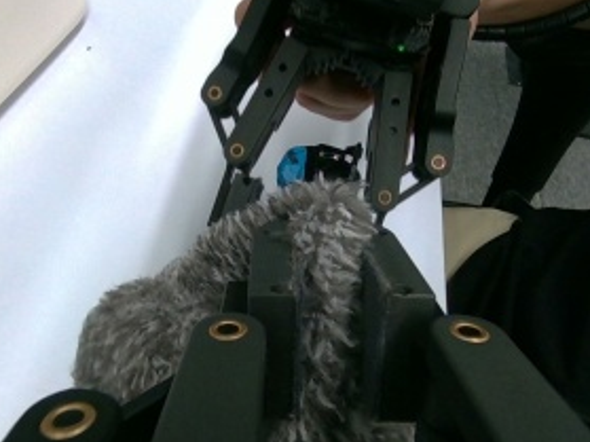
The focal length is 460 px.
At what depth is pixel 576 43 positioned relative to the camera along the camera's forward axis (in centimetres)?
36.5

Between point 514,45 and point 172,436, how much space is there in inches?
16.22

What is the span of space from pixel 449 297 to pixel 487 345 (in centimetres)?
34.1

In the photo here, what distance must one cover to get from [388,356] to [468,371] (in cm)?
1.8

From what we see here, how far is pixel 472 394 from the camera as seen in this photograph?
5.9 centimetres

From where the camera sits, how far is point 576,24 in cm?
36.6

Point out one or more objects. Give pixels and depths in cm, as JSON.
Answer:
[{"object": "cloth", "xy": [311, 235], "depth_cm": 10.3}]

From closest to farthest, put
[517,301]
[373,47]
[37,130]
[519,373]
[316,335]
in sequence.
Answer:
[519,373]
[316,335]
[373,47]
[37,130]
[517,301]

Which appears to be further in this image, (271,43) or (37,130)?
(37,130)

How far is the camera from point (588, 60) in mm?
375

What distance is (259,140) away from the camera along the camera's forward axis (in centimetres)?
16.7

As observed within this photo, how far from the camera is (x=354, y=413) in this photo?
88 millimetres

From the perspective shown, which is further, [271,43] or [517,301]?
[517,301]

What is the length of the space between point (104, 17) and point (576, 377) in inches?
16.58

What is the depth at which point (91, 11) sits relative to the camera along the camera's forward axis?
363 millimetres

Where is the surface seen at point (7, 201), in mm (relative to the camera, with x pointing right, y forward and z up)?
(-175, 271, 12)

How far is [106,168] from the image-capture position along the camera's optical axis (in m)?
0.29

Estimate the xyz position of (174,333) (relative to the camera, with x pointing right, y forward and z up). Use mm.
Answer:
(-30, 112, -28)
